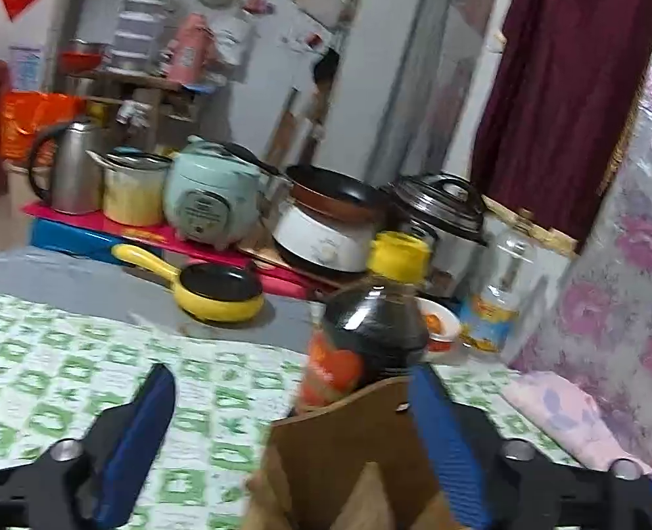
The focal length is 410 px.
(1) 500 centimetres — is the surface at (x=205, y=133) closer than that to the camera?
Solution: Yep.
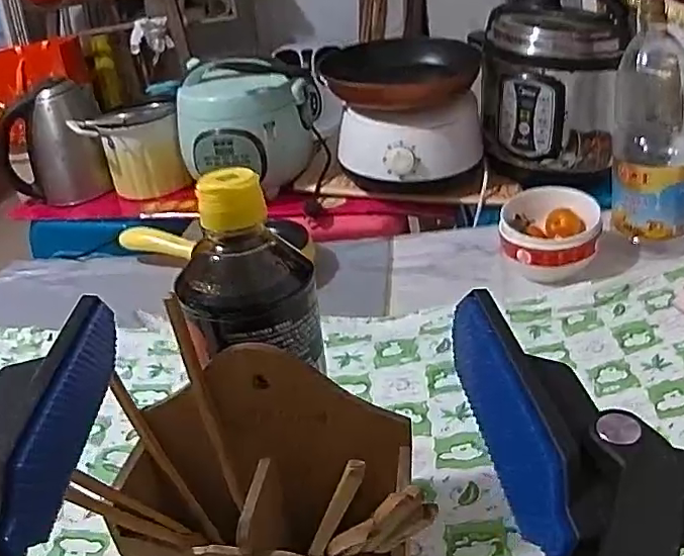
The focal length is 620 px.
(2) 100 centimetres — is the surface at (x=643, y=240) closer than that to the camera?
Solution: Yep.
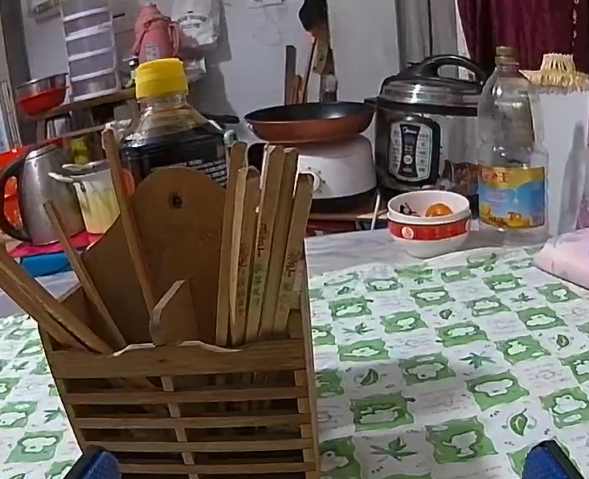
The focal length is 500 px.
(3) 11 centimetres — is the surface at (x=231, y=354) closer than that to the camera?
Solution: Nope.
